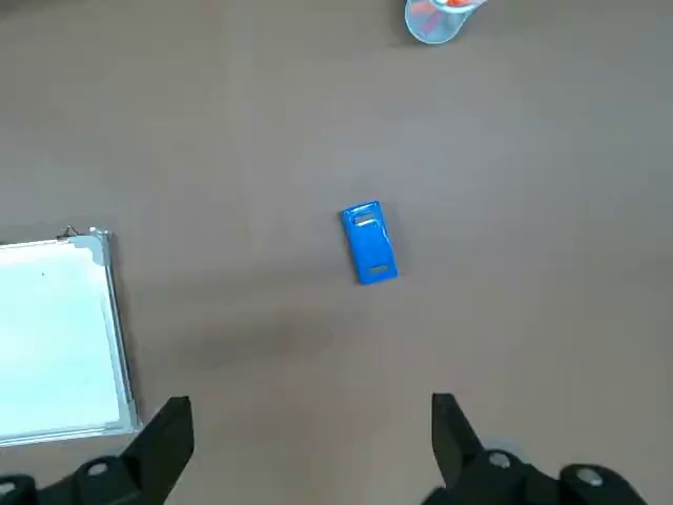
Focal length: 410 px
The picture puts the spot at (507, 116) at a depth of 570 millimeters.
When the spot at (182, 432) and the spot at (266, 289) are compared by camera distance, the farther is the spot at (266, 289).
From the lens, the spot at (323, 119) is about 569 millimeters away.
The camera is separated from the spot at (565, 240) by 586 millimeters.
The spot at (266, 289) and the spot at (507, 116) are 421 millimeters apart.
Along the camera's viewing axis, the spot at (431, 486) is 619 millimeters out.
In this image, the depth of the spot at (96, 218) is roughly 580 millimeters.
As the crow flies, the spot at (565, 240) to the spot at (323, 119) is 388 millimeters.
